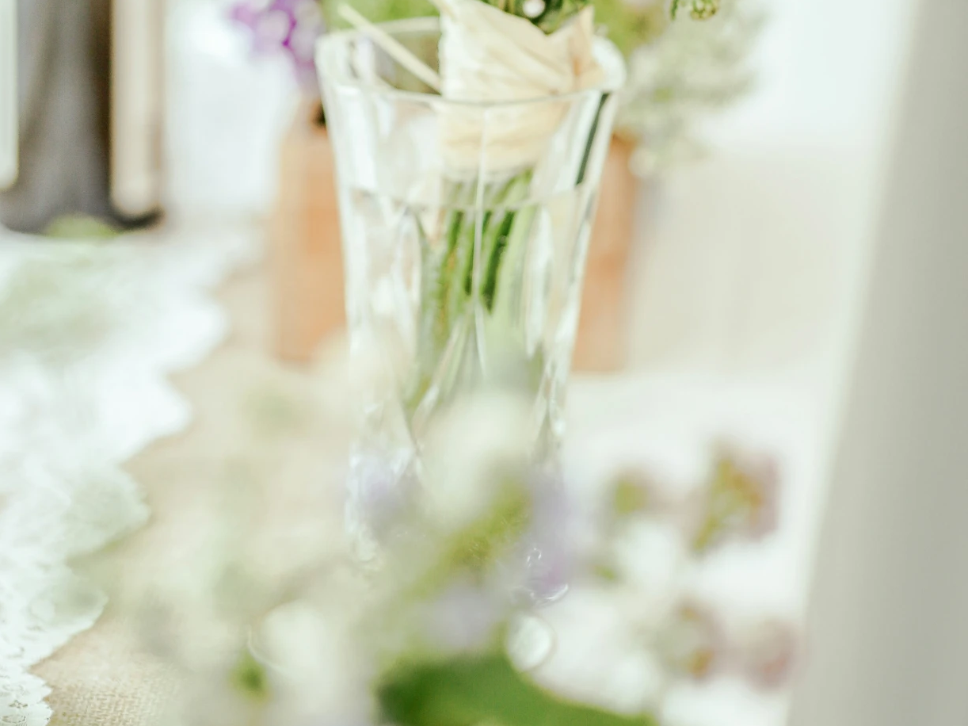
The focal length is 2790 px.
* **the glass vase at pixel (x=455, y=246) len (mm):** 156
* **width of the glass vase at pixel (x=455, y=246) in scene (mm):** 73
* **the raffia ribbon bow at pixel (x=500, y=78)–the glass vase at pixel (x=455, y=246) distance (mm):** 53
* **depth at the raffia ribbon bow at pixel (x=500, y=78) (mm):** 824
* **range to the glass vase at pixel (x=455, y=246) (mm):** 836
